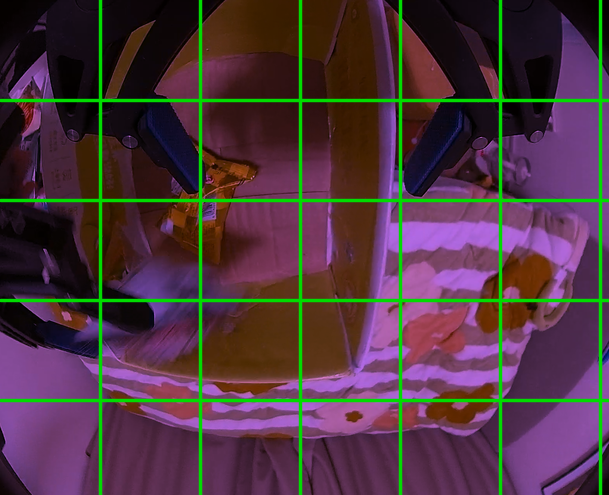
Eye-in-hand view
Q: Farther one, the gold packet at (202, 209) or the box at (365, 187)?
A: the gold packet
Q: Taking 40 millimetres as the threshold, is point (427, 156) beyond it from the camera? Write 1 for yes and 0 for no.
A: 1
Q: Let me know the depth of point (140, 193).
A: roughly 224 millimetres
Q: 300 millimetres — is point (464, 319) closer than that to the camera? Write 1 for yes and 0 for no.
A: 0
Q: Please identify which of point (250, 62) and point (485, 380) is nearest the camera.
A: point (250, 62)
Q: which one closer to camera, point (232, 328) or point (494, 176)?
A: point (232, 328)
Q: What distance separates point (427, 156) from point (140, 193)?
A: roughly 278 millimetres
